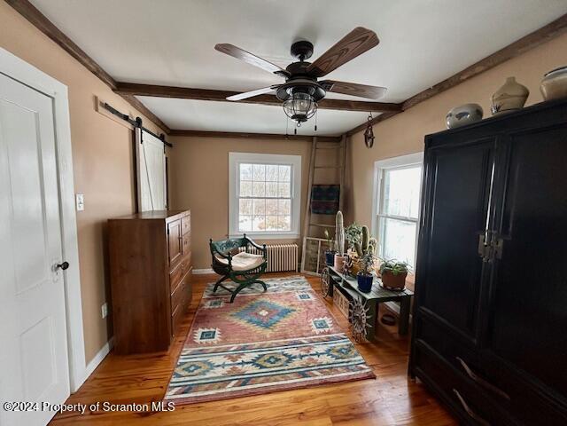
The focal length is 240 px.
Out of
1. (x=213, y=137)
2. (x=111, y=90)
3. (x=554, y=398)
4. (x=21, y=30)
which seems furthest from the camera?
(x=213, y=137)

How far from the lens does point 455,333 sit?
1.45 meters

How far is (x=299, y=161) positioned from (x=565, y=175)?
3420 millimetres

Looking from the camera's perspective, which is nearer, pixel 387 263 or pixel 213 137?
pixel 387 263

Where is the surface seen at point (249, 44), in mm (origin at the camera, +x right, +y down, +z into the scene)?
(-232, -1142, 1603)

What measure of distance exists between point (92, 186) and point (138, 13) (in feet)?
4.20

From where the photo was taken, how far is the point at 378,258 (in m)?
3.15

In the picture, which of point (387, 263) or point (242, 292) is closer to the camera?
point (387, 263)

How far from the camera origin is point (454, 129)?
145cm

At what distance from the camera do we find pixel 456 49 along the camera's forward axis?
5.37 feet

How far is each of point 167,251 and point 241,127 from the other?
90.1 inches

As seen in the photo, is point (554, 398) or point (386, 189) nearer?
point (554, 398)

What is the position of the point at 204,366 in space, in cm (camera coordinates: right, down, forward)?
(-65, 125, 193)

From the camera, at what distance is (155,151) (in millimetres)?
3121

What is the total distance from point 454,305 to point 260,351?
157cm

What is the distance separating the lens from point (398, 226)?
2926 millimetres

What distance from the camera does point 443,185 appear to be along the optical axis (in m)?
1.55

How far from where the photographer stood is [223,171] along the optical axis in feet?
13.2

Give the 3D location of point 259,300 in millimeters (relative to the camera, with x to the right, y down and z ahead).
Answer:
(-320, 1146, 3094)

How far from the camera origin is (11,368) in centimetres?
119

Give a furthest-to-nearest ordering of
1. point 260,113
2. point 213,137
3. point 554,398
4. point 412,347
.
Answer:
point 213,137
point 260,113
point 412,347
point 554,398

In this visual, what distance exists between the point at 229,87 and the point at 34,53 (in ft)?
4.32

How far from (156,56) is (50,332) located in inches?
78.3
